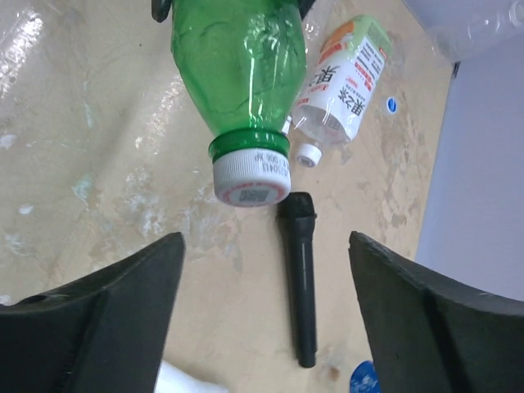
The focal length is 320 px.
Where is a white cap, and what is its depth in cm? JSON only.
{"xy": [251, 178], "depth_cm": 11.1}
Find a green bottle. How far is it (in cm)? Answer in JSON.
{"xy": [239, 51], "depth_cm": 11.9}
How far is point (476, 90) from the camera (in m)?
0.691
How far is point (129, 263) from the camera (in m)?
0.105
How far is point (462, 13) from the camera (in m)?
0.660
